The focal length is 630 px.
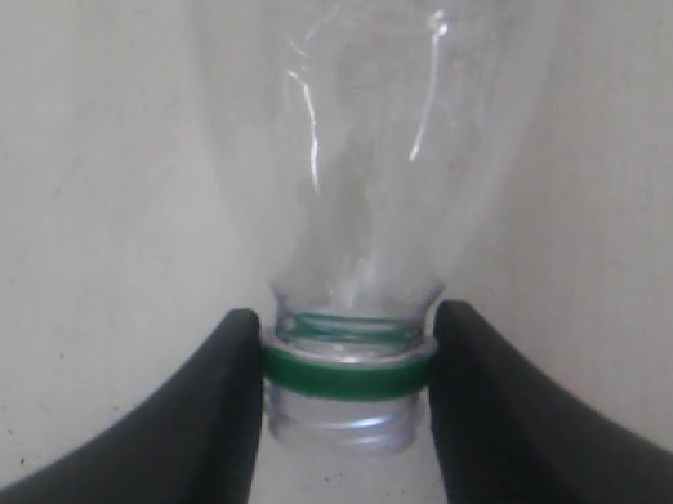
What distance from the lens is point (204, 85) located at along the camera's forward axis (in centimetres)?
17.1

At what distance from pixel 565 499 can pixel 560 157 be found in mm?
89

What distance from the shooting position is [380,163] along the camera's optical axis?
0.161m

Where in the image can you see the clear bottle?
[369, 151]

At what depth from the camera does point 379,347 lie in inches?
4.88

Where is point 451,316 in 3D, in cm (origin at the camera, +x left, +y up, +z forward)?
(-2.3, -1.3, 12.5)

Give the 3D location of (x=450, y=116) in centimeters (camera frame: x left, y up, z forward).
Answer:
(-2.9, 3.4, 15.8)

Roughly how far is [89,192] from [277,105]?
0.057 m

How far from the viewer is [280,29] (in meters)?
0.166

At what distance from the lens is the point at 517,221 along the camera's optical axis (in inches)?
5.66

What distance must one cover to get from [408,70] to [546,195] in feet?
0.155

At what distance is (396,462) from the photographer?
15.4 centimetres

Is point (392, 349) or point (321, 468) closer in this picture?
point (392, 349)

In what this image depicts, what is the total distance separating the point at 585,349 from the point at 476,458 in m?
0.050

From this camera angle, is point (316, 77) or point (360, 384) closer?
point (360, 384)

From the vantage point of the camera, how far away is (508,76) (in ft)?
0.504

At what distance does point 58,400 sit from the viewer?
0.587 ft
